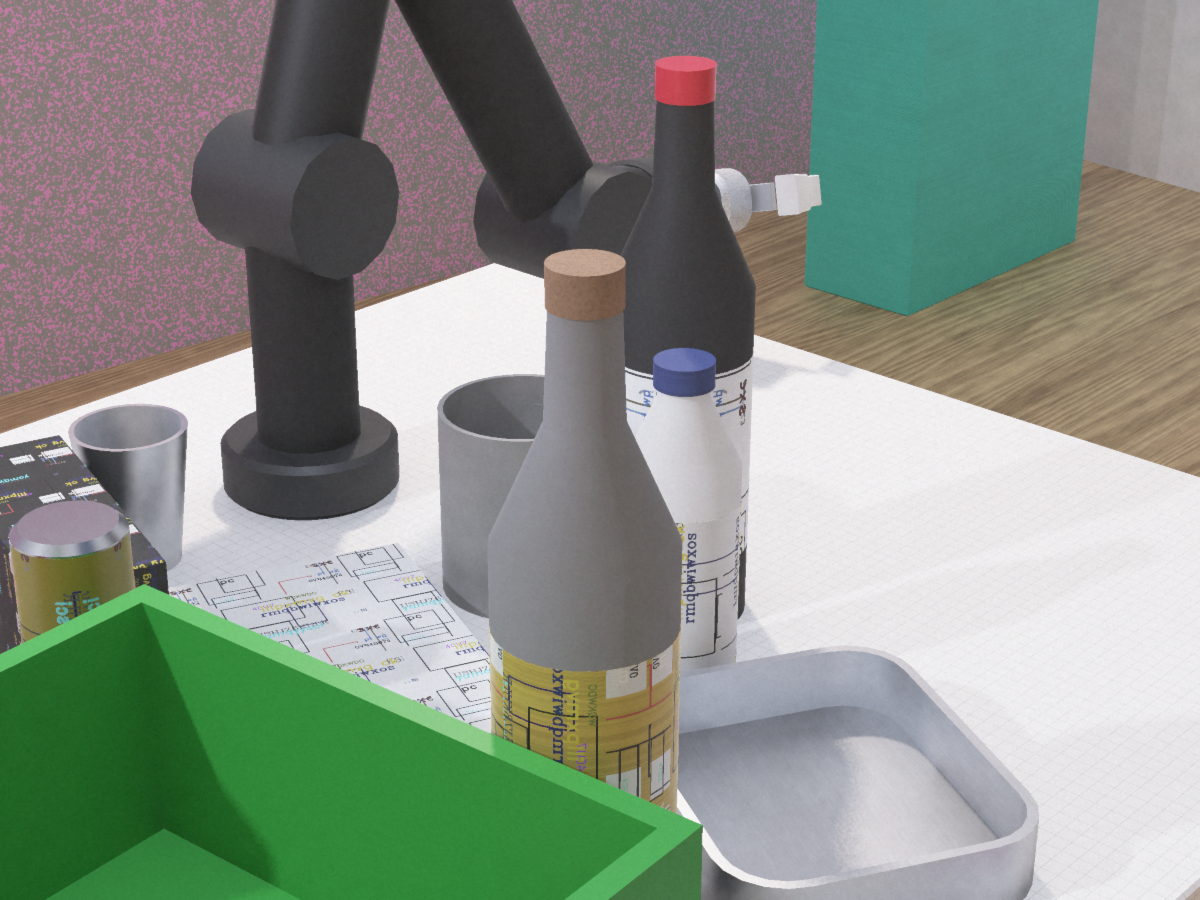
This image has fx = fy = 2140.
**Distance, the tray near 845,785 to the bottle near 587,561?**
~1 foot

**The bottle near 587,561 or the cup near 140,469: which one is farther away from the camera?**
The cup

**How far does the tray near 845,785 lie from the point of view of this shot?**
~3 feet

**So how far away from us is the surface at 824,7 in this picture?**
~13 feet

**Which is at less depth: the surface at 807,164 or the surface at 1111,602?**
The surface at 1111,602

